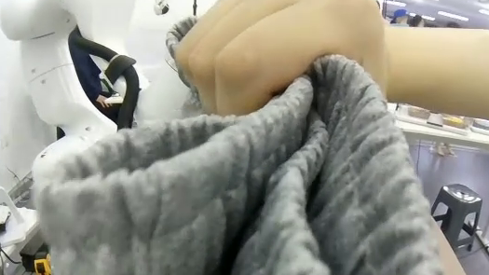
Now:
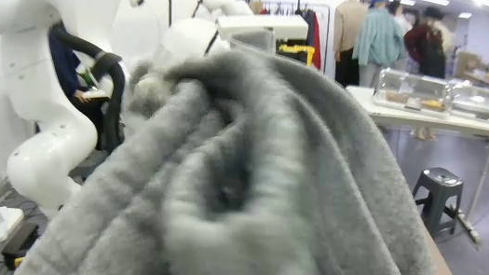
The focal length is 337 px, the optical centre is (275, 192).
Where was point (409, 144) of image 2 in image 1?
[428, 160]
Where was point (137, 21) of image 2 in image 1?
[161, 29]
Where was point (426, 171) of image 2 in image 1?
[445, 188]
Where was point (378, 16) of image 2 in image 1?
[400, 31]
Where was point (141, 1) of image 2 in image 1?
[165, 9]
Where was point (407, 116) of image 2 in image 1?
[429, 132]
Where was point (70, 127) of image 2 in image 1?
[95, 129]
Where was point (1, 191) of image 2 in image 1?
[18, 191]
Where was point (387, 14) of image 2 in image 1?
[408, 29]
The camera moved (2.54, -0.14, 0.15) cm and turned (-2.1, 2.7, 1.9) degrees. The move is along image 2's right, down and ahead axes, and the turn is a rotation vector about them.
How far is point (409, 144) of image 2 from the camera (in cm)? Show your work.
In image 1: (428, 160)
Lens distortion: too large to triangulate
Depth ≈ 361.0 cm
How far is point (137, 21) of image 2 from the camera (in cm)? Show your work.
In image 1: (161, 29)
Lens distortion: too large to triangulate
Depth ≈ 207.7 cm
